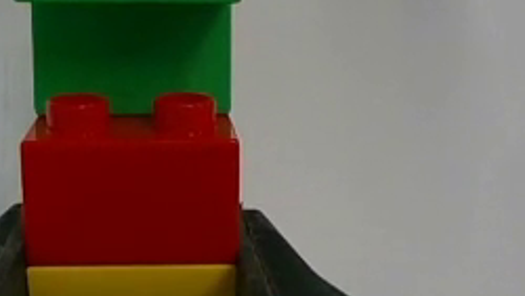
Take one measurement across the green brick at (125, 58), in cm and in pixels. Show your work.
Physical size ~ 3.0 cm
Endpoints: (34, 58), (229, 58)
Size in the image = 229 - 34 = 195 px
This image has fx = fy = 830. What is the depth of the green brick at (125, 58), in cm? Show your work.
Distance from the camera = focal length * physical size / size in the image = 830 * 3.0 / 195 = 12.8 cm
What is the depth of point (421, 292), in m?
0.44
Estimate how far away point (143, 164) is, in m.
0.12
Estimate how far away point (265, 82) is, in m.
0.42
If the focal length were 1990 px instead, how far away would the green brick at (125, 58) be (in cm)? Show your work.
Distance from the camera = focal length * physical size / size in the image = 1990 * 3.0 / 195 = 30.6 cm
